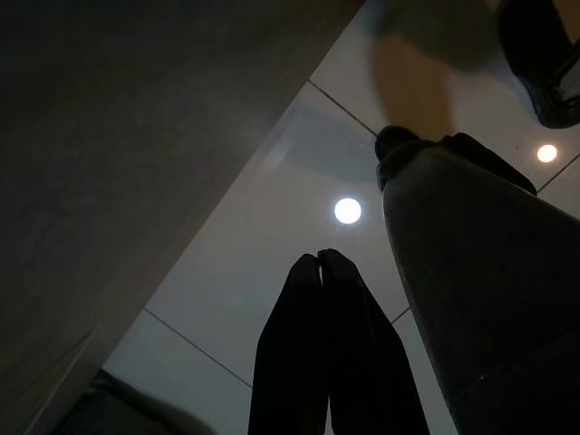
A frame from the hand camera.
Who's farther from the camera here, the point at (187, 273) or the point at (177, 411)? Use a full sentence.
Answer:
From the camera's viewpoint, the farther of the point at (187, 273) and the point at (177, 411) is the point at (177, 411).
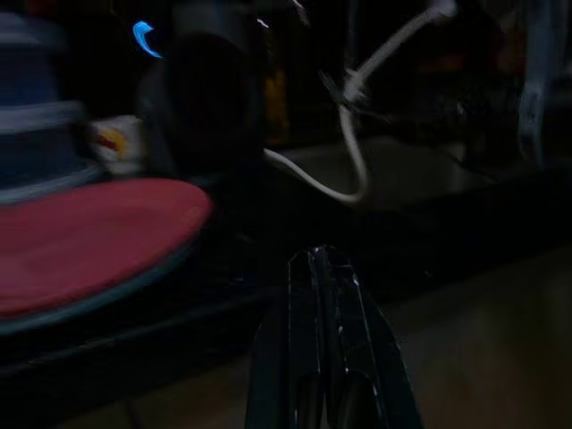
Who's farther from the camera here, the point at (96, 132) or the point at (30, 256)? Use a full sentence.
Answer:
From the camera's viewpoint, the farther of the point at (96, 132) and the point at (30, 256) is the point at (96, 132).
